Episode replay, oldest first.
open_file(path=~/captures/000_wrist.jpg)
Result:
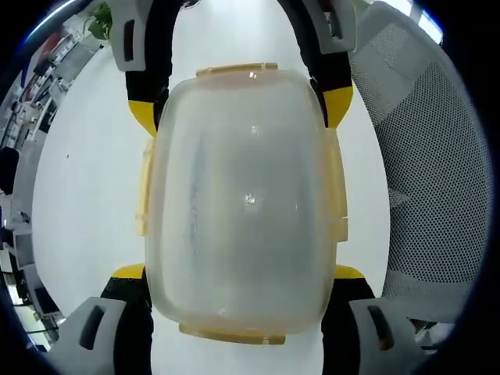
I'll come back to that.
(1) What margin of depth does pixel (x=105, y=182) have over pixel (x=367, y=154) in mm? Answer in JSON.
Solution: {"estimate_mm": 32}
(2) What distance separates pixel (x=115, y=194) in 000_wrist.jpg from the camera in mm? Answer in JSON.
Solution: {"estimate_mm": 168}
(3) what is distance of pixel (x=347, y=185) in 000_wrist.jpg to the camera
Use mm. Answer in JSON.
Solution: {"estimate_mm": 140}
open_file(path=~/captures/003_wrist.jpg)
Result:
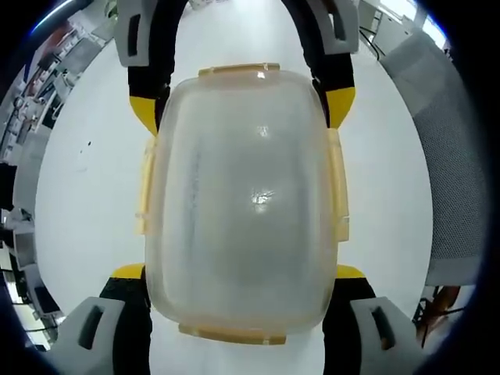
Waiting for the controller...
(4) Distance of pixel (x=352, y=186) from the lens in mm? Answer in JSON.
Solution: {"estimate_mm": 140}
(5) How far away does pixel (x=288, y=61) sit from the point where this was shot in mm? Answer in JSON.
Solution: {"estimate_mm": 182}
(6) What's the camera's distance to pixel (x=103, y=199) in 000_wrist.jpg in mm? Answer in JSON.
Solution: {"estimate_mm": 170}
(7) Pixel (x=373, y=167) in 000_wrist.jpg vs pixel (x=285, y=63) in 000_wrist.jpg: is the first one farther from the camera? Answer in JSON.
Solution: {"estimate": false}
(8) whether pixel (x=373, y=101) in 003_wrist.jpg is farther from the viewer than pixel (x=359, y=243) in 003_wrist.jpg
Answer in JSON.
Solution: {"estimate": true}
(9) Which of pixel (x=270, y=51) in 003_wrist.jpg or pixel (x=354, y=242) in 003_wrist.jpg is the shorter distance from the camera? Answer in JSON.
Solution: {"estimate": "pixel (x=354, y=242) in 003_wrist.jpg"}
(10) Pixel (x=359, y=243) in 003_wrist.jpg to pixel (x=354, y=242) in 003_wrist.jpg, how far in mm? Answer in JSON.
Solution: {"estimate_mm": 7}
